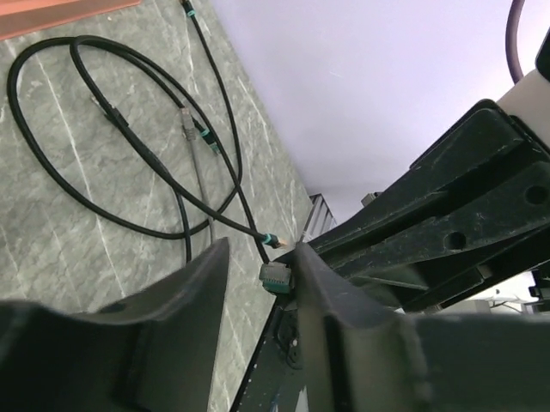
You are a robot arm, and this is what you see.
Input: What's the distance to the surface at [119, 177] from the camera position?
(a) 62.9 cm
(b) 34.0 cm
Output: (b) 34.0 cm
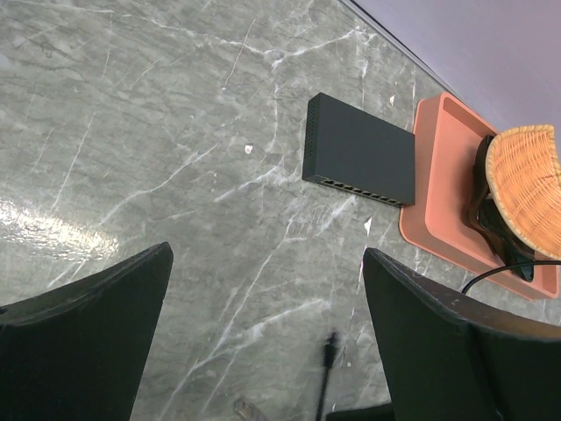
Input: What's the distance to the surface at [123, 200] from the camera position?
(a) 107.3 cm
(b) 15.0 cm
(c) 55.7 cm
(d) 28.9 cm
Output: (d) 28.9 cm
